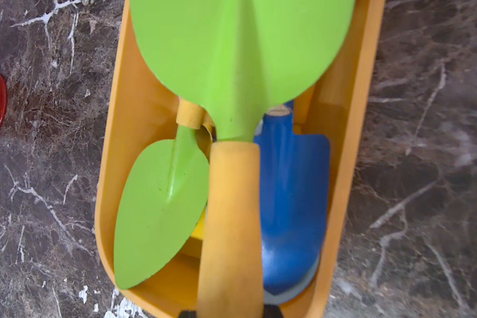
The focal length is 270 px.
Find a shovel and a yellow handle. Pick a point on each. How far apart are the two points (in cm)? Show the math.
Shovel: pixel (164, 199), depth ≈ 18.8 cm
Yellow handle: pixel (229, 295), depth ≈ 7.2 cm
Gap across the image ≈ 4.4 cm
Depth gap = 18.8 - 7.2 = 11.6 cm
Total distance = √(gap across the image² + depth gap²) = √(4.4² + 11.6²) = 12.4 cm
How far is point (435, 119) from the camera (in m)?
0.157
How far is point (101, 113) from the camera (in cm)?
30.1
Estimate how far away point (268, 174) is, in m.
0.164
